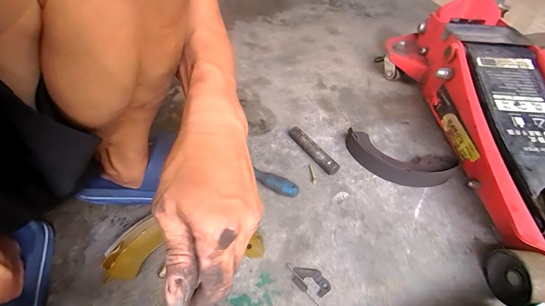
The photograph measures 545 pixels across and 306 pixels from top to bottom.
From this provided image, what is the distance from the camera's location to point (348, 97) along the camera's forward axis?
0.636 m

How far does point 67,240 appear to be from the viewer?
388 millimetres

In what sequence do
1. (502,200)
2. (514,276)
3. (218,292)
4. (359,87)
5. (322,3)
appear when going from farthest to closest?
(322,3) > (359,87) > (502,200) > (514,276) > (218,292)

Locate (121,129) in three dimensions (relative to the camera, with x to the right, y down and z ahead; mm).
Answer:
(-173, -27, 293)

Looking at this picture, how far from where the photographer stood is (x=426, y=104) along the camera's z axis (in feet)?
2.062

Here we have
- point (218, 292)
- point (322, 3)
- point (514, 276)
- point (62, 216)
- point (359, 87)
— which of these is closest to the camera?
point (218, 292)

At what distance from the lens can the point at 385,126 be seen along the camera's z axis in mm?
571

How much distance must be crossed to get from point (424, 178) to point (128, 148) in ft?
1.530

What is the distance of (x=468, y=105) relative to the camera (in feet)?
1.506

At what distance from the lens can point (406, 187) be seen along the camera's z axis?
0.461 m

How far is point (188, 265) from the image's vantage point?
0.548ft

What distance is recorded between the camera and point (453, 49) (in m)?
0.520

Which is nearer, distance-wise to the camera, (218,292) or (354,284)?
(218,292)

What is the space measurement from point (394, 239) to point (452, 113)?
11.97 inches

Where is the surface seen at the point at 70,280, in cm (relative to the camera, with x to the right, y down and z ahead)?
(-27.6, 17.5, 35.0)

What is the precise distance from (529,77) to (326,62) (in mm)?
441

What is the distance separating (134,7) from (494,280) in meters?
0.509

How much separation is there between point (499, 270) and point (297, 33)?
806mm

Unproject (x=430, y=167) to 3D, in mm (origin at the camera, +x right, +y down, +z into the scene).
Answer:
(284, 26, 459)

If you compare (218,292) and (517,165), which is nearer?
(218,292)

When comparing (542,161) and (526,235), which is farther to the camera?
(542,161)

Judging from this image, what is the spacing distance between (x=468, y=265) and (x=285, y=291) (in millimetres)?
271

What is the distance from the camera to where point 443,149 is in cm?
52.7
